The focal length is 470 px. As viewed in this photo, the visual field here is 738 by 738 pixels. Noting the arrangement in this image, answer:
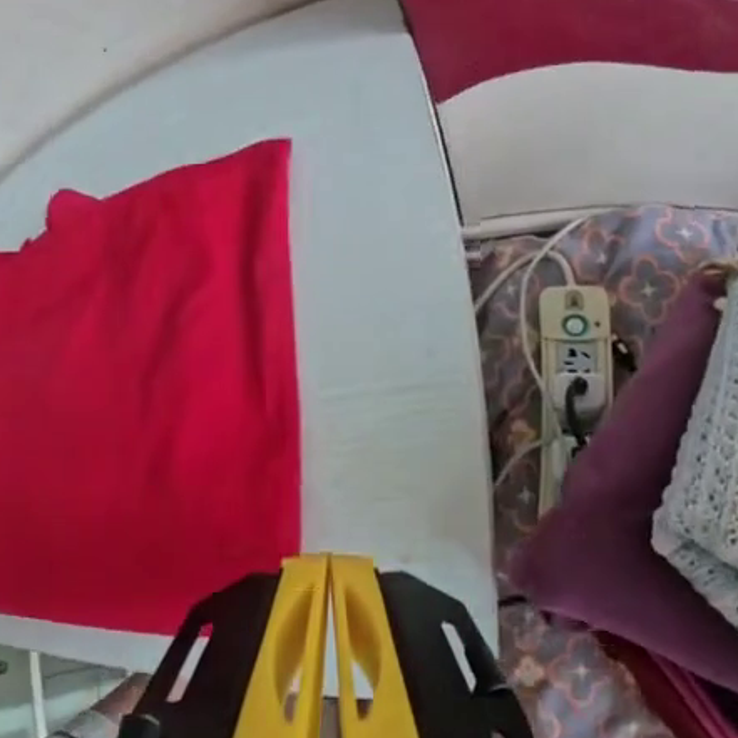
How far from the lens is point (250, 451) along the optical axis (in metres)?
0.261

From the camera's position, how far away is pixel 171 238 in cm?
33.7

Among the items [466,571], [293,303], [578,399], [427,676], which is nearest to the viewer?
[427,676]

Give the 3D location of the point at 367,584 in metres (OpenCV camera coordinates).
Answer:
(0.000, 0.047, 0.097)

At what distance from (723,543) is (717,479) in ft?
0.078

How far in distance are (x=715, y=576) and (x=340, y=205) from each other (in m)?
0.286

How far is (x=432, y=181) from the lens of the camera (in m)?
0.298

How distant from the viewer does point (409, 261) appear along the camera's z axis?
27.9 centimetres

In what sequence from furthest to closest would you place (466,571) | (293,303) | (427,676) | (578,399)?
(578,399) → (293,303) → (466,571) → (427,676)

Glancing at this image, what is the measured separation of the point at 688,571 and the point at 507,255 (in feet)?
1.500

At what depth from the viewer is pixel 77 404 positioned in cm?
30.8

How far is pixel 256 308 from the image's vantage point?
0.970 ft

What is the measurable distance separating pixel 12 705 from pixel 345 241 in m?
1.116

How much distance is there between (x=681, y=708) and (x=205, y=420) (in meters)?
0.444

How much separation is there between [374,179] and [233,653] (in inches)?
11.75

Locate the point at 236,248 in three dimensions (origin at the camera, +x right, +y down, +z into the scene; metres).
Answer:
(-0.086, -0.085, 0.321)

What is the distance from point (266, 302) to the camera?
0.296 meters

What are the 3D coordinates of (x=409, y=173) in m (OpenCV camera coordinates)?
(0.027, -0.128, 0.306)

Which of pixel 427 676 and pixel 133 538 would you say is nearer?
pixel 427 676

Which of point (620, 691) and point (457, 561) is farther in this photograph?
point (620, 691)

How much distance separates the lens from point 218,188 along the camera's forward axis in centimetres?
34.8

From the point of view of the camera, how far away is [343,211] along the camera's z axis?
30.9 cm

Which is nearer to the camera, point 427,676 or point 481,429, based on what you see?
point 427,676
